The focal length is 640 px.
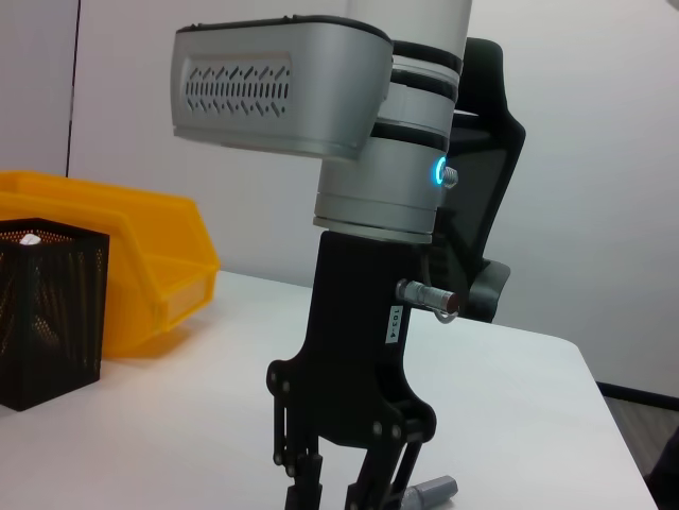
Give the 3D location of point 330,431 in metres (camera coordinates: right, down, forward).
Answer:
(-0.001, 0.068, 0.253)

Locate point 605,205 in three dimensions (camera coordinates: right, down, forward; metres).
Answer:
(1.025, -0.195, 2.446)

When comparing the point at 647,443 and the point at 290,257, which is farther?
the point at 647,443

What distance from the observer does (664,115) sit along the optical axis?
237.2 cm

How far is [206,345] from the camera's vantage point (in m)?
0.576

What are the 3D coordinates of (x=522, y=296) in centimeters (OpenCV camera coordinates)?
(74.2, 15.4, 252.7)

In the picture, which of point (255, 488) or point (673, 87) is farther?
point (673, 87)

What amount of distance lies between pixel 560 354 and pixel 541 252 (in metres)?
1.868

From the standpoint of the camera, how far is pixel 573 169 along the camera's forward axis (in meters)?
2.411

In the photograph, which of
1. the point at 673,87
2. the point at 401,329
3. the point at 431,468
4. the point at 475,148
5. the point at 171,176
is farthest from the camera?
the point at 673,87

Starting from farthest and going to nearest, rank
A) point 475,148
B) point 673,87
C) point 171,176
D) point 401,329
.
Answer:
point 673,87 → point 475,148 → point 171,176 → point 401,329

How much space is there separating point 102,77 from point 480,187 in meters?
1.108

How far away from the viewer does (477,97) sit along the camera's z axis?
1701 mm

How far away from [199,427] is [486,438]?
0.206 metres

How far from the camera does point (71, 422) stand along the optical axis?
1.350 feet

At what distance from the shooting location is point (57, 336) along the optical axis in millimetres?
428

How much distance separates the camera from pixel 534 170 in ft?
7.911

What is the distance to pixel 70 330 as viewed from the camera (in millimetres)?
438

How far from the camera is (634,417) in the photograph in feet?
8.767

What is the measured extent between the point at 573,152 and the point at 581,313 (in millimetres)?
633

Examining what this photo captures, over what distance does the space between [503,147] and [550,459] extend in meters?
1.342

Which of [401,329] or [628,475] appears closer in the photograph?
[401,329]

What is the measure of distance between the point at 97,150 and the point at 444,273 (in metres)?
1.055
